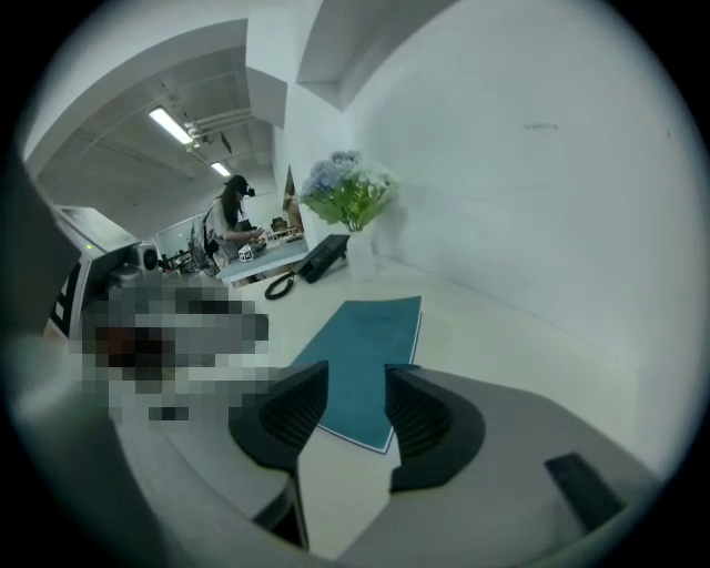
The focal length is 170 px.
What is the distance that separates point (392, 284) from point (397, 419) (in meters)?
0.322

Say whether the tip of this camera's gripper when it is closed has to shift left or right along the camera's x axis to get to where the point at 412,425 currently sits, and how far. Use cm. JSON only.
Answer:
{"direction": "right", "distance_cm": 3.4}

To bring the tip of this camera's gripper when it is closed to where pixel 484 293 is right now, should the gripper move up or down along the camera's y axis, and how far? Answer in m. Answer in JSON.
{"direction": "up", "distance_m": 0.033}

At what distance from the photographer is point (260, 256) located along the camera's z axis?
43.47 inches

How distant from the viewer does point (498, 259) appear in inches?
9.22

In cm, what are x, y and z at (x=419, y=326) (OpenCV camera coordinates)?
(10.1, 6.9, 25.2)

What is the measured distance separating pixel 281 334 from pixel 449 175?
0.435 m

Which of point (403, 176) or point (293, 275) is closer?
point (403, 176)

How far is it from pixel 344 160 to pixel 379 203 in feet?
0.434

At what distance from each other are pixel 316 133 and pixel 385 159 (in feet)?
0.998

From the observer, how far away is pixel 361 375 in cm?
18.1

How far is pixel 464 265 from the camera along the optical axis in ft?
1.003

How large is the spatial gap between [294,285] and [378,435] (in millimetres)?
426

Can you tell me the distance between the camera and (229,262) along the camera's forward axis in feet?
3.748

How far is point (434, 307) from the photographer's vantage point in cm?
28.6

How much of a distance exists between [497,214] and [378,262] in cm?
35.2

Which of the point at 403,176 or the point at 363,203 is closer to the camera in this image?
the point at 363,203

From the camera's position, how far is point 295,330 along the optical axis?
11.48 inches

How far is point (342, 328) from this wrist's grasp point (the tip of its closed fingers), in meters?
0.158

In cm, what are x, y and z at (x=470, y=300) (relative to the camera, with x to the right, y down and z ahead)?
(21.9, 3.2, 28.2)

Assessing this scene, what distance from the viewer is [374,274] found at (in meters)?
0.430

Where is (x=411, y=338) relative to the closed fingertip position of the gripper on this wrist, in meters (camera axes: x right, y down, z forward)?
(0.081, 0.023, 0.107)

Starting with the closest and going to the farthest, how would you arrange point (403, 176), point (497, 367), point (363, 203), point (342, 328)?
point (497, 367) < point (342, 328) < point (363, 203) < point (403, 176)

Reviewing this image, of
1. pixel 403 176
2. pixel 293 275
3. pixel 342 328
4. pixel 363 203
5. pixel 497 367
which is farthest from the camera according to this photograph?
pixel 293 275

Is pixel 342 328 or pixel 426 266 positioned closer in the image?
pixel 342 328

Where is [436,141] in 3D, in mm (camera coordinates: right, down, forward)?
(156, -276, 249)

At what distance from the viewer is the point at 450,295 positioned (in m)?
0.306
